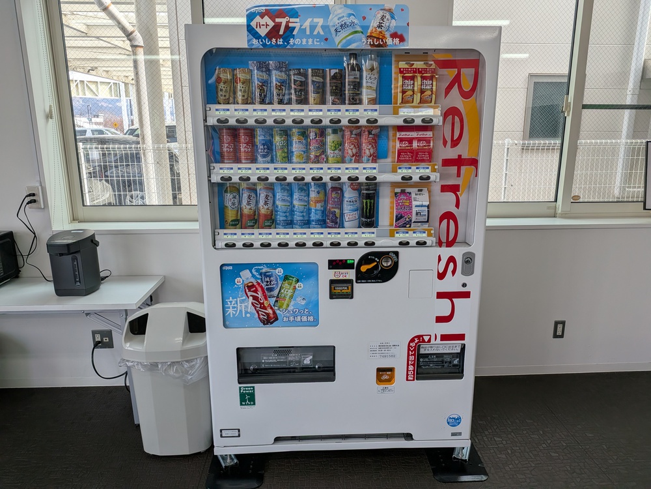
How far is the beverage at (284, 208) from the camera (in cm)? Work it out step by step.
Edges: (282, 182), (283, 228)
Physical span ≈ 19.0 cm
Span in pixels = sqrt((283 - 282)^2 + (228 - 182)^2) = 46 px
Focal length ≈ 450 px
Depth = focal length * physical span / span in pixels = 450 * 19.0 / 46 = 185.9 cm
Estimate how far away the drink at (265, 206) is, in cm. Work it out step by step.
Edges: (265, 183), (266, 228)
Physical span ≈ 19.0 cm
Span in pixels = sqrt((266 - 265)^2 + (228 - 183)^2) = 45 px
Depth = focal length * physical span / span in pixels = 450 * 19.0 / 45 = 190.0 cm
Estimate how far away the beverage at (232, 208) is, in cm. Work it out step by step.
Edges: (231, 183), (232, 229)
Physical span ≈ 19.0 cm
Span in pixels = sqrt((232 - 231)^2 + (229 - 183)^2) = 46 px
Depth = focal length * physical span / span in pixels = 450 * 19.0 / 46 = 185.9 cm
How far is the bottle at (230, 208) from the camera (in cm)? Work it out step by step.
Edges: (231, 183), (232, 229)
Physical span ≈ 19.0 cm
Span in pixels = sqrt((232 - 231)^2 + (229 - 183)^2) = 46 px
Depth = focal length * physical span / span in pixels = 450 * 19.0 / 46 = 185.9 cm
